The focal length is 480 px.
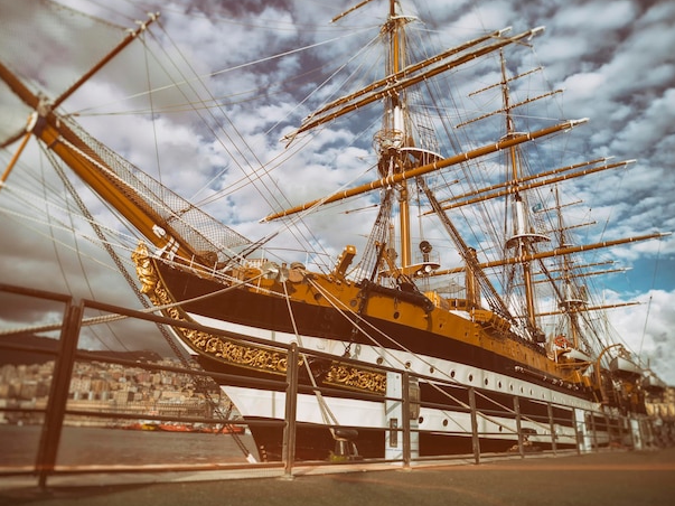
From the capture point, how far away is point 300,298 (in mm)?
10096

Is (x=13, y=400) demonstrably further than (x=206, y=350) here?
No

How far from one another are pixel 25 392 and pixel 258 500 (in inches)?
48.6

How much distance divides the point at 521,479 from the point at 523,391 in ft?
45.1

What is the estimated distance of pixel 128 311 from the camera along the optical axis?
2.76 metres

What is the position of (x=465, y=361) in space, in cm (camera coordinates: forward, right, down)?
(1296, 344, 291)

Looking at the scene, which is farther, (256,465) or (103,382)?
(256,465)

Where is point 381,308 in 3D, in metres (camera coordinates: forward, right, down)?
(11.22, 1.02, 1.30)

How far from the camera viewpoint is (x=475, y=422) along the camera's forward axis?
18.8ft

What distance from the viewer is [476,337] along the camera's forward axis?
13751 mm

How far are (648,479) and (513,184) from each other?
29.6 meters

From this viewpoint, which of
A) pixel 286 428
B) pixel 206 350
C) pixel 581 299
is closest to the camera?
pixel 286 428

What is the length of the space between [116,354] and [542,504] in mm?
3089

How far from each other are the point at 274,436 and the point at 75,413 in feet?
25.5

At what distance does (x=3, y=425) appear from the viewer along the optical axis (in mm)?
2117

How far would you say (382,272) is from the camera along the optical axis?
16.0 m

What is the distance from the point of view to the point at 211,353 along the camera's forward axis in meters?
9.09

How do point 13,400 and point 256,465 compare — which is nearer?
point 13,400

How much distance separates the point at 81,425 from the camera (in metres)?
2.42

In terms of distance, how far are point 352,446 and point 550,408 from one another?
3.32m

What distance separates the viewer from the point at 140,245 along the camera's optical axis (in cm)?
864

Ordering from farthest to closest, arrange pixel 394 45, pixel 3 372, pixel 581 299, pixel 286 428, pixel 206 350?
pixel 581 299 → pixel 394 45 → pixel 206 350 → pixel 286 428 → pixel 3 372

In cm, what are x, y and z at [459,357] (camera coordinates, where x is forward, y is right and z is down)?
(1278, 324, 279)
